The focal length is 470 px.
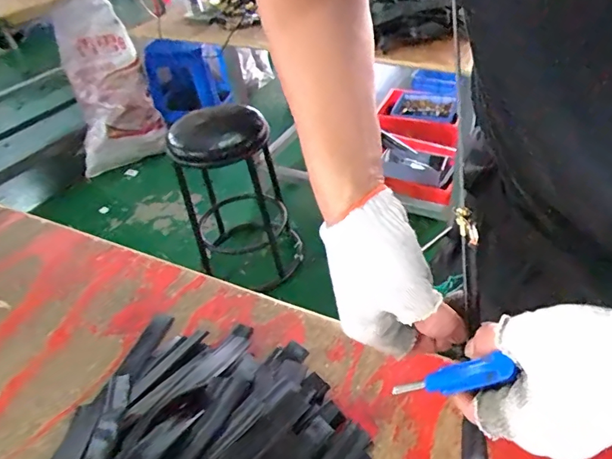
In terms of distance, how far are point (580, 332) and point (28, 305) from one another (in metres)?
0.649

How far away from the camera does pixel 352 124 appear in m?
0.361

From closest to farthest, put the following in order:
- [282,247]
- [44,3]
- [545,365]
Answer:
[545,365], [282,247], [44,3]

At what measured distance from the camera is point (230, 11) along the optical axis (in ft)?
4.776

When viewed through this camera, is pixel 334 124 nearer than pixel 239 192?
Yes

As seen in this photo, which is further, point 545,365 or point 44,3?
point 44,3

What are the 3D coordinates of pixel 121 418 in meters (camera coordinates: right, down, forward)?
(-0.166, 0.171, 0.437)

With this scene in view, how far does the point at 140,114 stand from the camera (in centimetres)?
236.2

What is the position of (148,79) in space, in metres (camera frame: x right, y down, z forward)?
(-0.740, -0.707, 2.266)

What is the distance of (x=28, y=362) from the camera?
571 mm

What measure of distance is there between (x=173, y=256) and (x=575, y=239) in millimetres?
1715

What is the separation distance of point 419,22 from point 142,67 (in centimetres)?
148.3

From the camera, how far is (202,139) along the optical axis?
1.372 m

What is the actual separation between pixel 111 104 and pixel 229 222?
948mm

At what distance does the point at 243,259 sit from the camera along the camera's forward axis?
1665mm

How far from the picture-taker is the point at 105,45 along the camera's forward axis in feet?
7.615

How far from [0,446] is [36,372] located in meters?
0.088

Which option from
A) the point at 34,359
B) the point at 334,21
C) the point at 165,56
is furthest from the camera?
the point at 165,56

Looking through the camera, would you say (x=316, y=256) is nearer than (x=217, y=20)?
No

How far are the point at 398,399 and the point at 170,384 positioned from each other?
0.229 metres

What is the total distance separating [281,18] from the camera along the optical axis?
1.155 feet

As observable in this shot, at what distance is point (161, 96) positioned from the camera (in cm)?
240.8

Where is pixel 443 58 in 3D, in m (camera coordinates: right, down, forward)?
(0.331, -0.411, 1.101)
